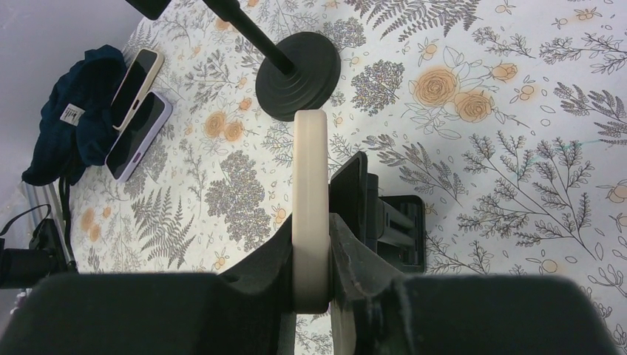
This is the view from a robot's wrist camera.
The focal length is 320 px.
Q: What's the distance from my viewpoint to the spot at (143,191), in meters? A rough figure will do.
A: 0.48 metres
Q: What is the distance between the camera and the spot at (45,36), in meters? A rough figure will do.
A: 0.59 metres
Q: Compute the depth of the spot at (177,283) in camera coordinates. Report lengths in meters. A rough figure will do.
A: 0.03 metres
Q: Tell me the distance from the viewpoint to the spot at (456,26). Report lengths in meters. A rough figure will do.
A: 0.31 metres
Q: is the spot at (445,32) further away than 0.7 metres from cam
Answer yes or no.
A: no
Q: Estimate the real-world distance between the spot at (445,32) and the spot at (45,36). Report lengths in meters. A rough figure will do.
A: 0.70 metres
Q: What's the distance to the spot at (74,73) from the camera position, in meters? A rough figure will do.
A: 0.58 metres
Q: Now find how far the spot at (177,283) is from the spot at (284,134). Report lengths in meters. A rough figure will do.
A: 0.35 metres
